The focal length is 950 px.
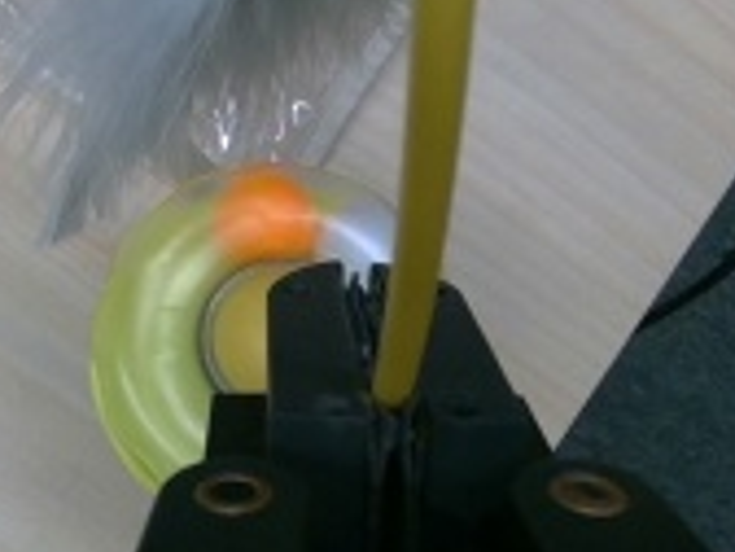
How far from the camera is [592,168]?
0.345 m

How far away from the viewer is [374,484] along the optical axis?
8.7cm

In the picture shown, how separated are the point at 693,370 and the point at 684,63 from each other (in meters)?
0.737

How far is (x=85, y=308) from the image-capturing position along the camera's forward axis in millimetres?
313

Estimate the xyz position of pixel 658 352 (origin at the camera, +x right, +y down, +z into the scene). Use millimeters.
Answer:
(300, 80, 1026)

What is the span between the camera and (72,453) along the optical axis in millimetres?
311

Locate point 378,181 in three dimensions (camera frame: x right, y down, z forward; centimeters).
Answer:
(0.3, -3.2, 33.1)

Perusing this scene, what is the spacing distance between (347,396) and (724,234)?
40.41 inches

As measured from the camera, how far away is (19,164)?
1.018 feet

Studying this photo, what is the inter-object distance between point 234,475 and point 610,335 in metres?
0.285

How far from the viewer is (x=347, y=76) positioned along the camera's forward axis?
1.056ft

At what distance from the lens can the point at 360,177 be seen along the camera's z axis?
1.084 ft

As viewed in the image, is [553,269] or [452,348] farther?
[553,269]

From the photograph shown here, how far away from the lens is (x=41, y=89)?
1.025ft

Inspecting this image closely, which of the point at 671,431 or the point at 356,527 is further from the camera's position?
the point at 671,431

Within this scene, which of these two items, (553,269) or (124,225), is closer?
(124,225)

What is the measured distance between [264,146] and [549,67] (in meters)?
0.105

